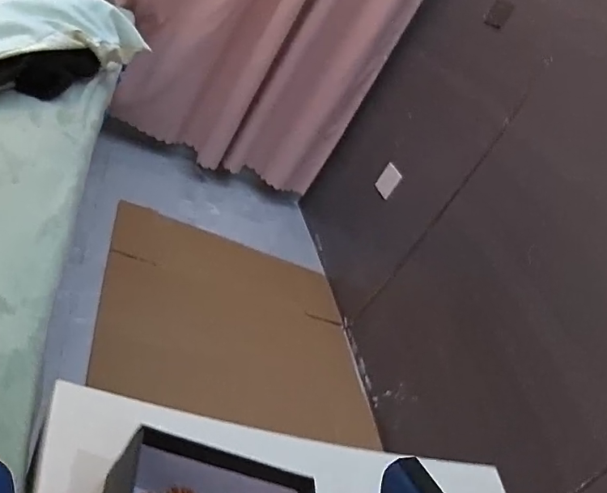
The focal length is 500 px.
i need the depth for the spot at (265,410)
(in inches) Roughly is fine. The spot at (265,410) sits about 39 inches away.
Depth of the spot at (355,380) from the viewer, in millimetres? I'd say 1235 millimetres.
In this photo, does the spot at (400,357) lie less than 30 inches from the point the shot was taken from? no
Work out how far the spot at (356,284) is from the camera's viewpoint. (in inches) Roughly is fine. About 56 inches.
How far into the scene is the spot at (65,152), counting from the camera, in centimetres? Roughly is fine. It's about 51 centimetres away.
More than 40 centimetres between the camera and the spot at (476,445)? yes
